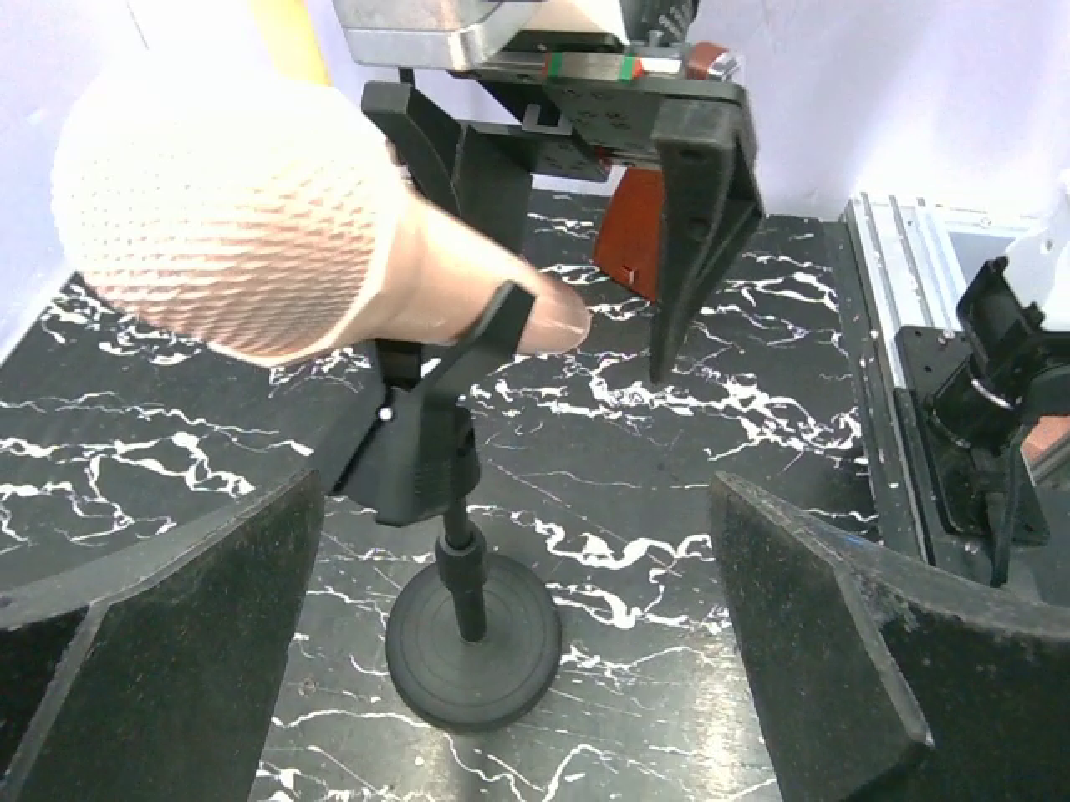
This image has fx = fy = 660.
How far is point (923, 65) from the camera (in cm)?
57.5
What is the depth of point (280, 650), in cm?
12.4
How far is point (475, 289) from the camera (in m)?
0.17
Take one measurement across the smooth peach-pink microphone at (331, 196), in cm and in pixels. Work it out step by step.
Actual size ≈ 4.6 cm
Opposite edges: (295, 360), (352, 106)
Apparent size = √((352 - 295)² + (360 - 106)²) = 260 px
